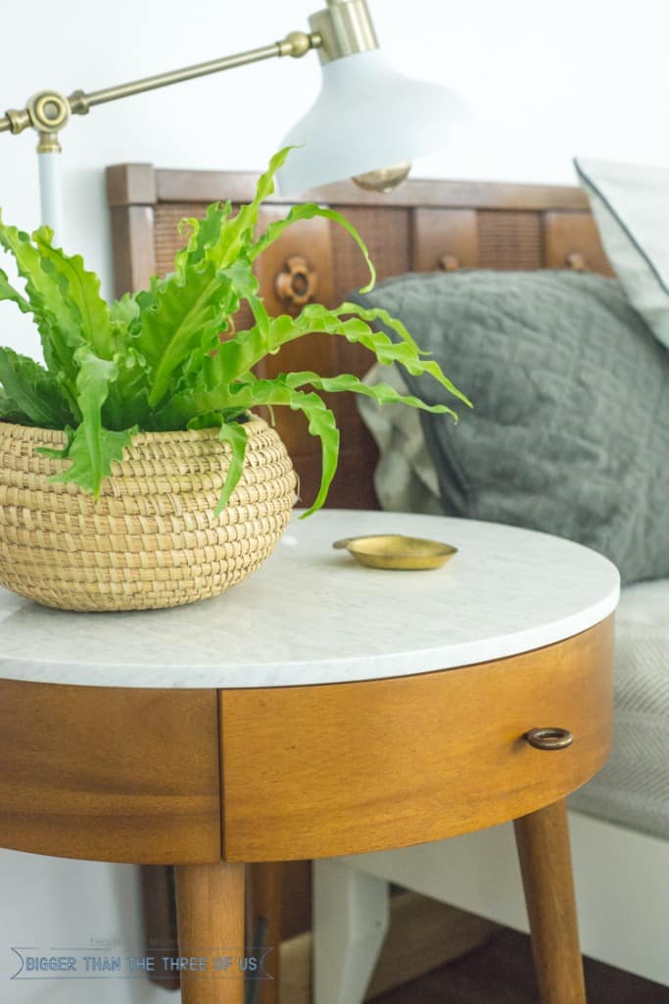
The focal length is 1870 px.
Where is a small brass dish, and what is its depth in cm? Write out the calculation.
Location: (398, 551)
Endpoints: (332, 545), (455, 553)
Span in the image = sqrt((455 - 332)**2 + (553 - 545)**2) = 123 px
Physical span ~ 9.5 cm
Depth = focal length * physical span / span in the image = 1870 * 9.5 / 123 = 144.4 cm
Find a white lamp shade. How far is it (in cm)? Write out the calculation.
Location: (367, 122)
Endpoints: (277, 175), (448, 89)
Span in the image = sqrt((448 - 277)**2 + (175 - 89)**2) = 191 px
Physical span ~ 15.6 cm
Depth = focal length * physical span / span in the image = 1870 * 15.6 / 191 = 152.7 cm
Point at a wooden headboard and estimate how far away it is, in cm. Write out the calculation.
Location: (340, 264)
Endpoints: (116, 273), (604, 256)
Span in the image = sqrt((604 - 116)**2 + (273 - 256)**2) = 488 px
Physical span ~ 48.6 cm
Depth = focal length * physical span / span in the image = 1870 * 48.6 / 488 = 186.2 cm
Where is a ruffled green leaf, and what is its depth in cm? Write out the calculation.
Location: (361, 388)
Endpoints: (285, 375), (455, 415)
Span in the image = sqrt((455 - 285)**2 + (415 - 375)**2) = 175 px
Physical span ~ 12.2 cm
Depth = focal length * physical span / span in the image = 1870 * 12.2 / 175 = 130.4 cm
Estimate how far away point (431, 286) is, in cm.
173.3
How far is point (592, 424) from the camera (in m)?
1.665
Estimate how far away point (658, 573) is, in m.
1.723
